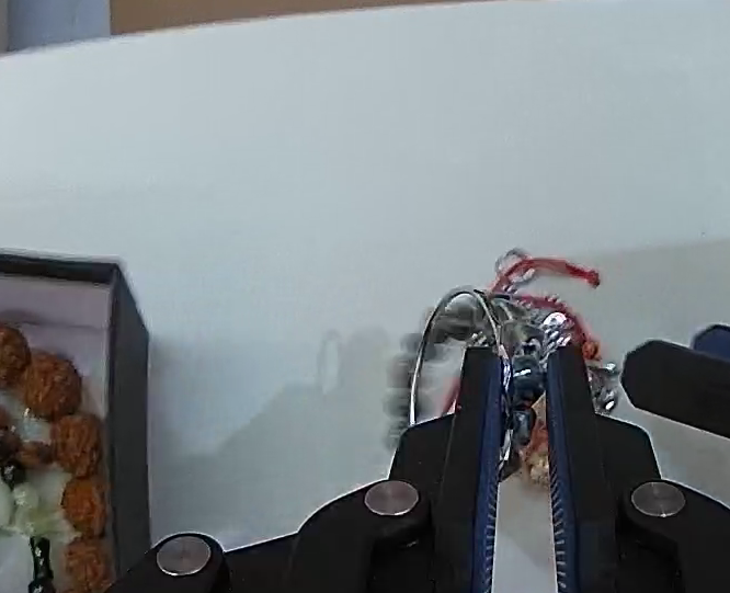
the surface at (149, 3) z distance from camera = 76.8 centimetres
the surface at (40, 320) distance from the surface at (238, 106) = 10.7 centimetres
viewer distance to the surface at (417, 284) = 22.7 centimetres
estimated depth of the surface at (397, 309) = 22.3 centimetres
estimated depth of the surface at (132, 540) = 15.3 centimetres
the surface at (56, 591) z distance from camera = 16.1 centimetres
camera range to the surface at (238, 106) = 23.6 centimetres
